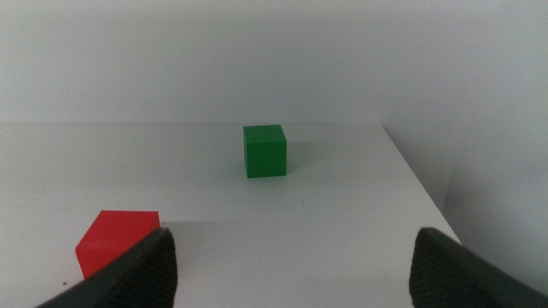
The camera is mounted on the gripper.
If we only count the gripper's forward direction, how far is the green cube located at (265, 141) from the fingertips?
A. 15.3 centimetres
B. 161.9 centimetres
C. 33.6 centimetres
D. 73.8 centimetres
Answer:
C
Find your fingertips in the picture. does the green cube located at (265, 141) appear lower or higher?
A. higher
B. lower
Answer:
A
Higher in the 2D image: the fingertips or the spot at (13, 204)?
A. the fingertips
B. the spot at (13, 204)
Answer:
B
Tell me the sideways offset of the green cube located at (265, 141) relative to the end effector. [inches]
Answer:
0.7 inches left
